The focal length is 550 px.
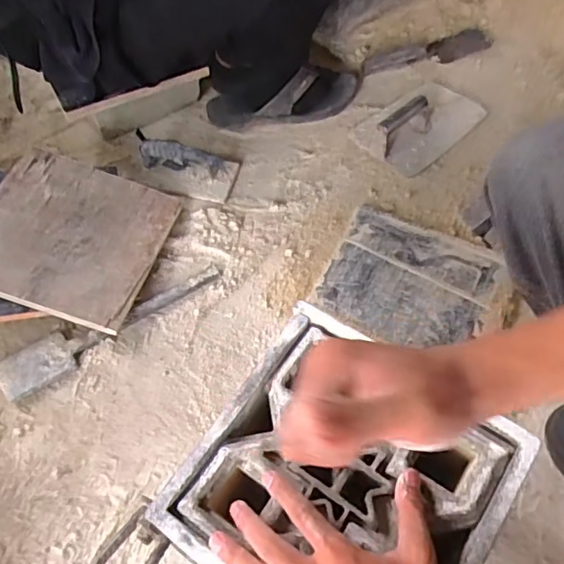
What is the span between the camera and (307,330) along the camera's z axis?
1.651 ft

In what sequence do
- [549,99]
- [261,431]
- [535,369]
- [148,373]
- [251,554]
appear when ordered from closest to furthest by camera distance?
[535,369], [251,554], [261,431], [148,373], [549,99]

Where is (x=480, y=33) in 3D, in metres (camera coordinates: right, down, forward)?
(0.396, -0.495, 1.101)

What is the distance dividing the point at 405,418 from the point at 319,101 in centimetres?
82.4

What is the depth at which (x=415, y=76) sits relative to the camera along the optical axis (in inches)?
40.81

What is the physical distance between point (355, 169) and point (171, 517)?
643 millimetres

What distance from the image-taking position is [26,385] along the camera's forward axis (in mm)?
721

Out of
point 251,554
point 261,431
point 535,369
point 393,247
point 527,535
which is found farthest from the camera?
point 393,247

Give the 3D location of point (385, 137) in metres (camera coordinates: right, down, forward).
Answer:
(0.166, -0.230, 0.884)

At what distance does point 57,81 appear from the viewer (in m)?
0.84

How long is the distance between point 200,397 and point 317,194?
377mm

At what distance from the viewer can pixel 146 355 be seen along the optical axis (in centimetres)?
75.3

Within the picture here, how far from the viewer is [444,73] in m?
1.04

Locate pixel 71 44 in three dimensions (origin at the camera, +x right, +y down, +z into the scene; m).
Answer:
(-0.284, -0.321, 0.746)

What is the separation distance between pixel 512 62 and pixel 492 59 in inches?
1.46

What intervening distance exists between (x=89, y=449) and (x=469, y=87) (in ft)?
2.87

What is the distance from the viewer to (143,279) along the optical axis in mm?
793

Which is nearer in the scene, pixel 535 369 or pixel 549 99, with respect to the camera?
pixel 535 369

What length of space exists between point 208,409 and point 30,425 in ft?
0.74

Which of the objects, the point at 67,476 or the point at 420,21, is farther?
the point at 420,21

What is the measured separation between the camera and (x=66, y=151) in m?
0.97

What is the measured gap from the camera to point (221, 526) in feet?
1.41

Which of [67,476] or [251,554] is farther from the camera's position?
[67,476]
